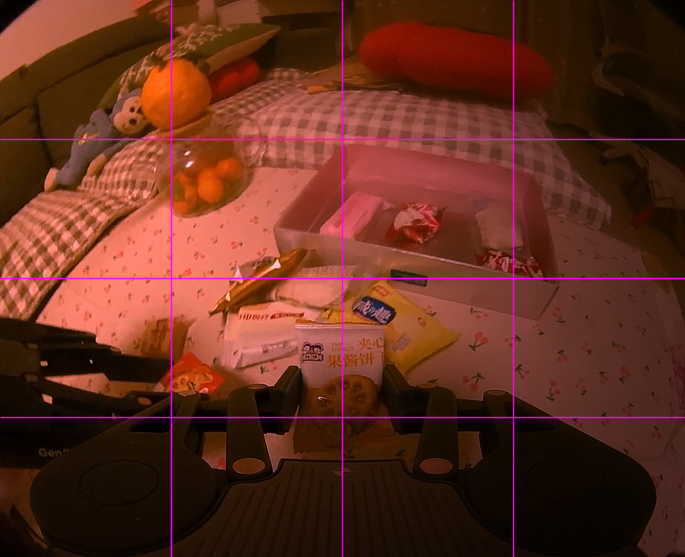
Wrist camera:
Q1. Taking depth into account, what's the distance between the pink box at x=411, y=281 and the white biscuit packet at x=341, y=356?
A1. The Euclidean distance from the pink box at x=411, y=281 to the white biscuit packet at x=341, y=356 measures 147 millimetres.

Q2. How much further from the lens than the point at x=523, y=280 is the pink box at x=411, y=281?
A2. The depth gap between the point at x=523, y=280 and the farther pink box at x=411, y=281 is 43 millimetres.

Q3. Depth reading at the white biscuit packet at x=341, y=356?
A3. The camera sees the white biscuit packet at x=341, y=356 at a depth of 135 millimetres.

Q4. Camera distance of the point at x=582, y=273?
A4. The camera is separated from the point at x=582, y=273 by 273 millimetres.

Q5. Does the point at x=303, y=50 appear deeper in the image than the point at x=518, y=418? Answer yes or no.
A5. Yes

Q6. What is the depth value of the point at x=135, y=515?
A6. The range from the camera to the point at x=135, y=515 is 34 millimetres.

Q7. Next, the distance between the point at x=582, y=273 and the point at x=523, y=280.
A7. The estimated distance from the point at x=523, y=280 to the point at x=582, y=273 is 128 millimetres.

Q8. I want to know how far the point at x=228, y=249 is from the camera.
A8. Relative to the camera, the point at x=228, y=249 sits at a depth of 344 millimetres.

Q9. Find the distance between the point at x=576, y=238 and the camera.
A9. From the lens, the point at x=576, y=238 is about 309 millimetres away.

